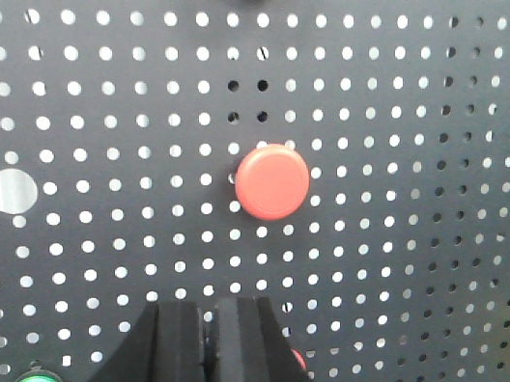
Not the length, the width: how wide is the red button at [271, 187]?
Answer:
~3.9 cm.
Give the depth of the red button at [271, 187] relative to the camera.
Answer:
~24.5 cm.
